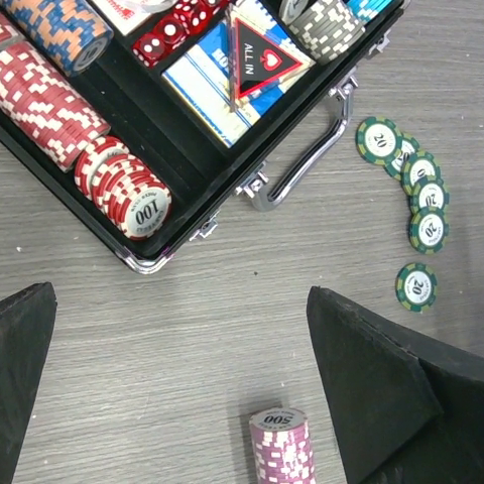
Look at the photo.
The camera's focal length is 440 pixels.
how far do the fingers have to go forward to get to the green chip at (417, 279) 124 millimetres from the fingertips.
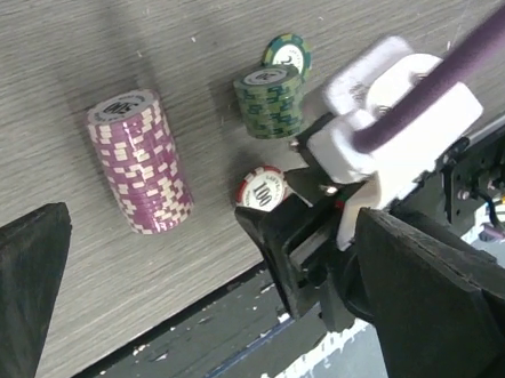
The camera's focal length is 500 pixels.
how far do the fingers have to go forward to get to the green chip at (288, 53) 176 millimetres from the fingertips.
